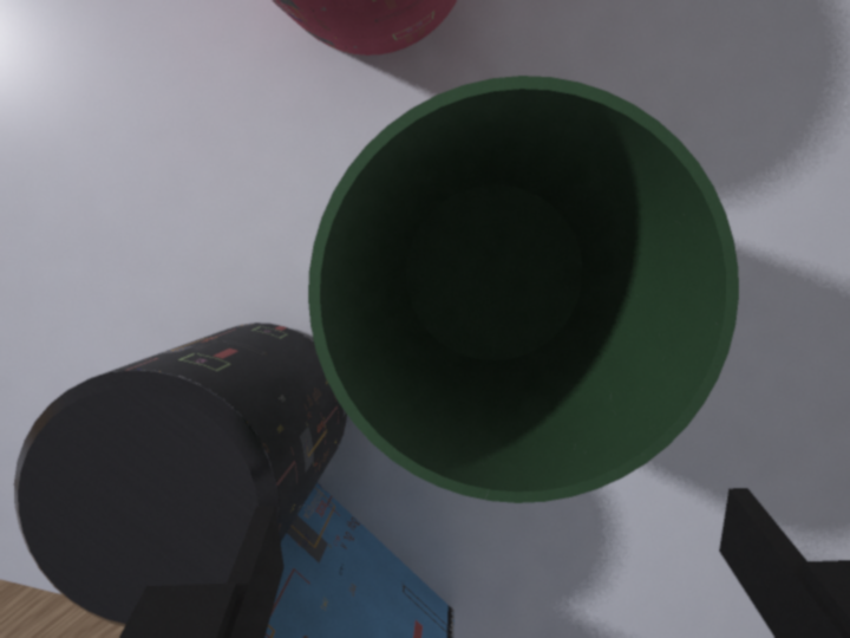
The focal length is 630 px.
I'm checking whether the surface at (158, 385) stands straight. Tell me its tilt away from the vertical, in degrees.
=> 46
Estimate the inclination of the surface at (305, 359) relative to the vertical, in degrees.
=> 0
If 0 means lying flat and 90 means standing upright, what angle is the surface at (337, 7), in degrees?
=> 86
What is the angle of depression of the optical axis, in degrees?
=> 82
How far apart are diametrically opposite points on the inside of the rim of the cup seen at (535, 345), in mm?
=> 91
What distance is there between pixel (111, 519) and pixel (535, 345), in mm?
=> 164
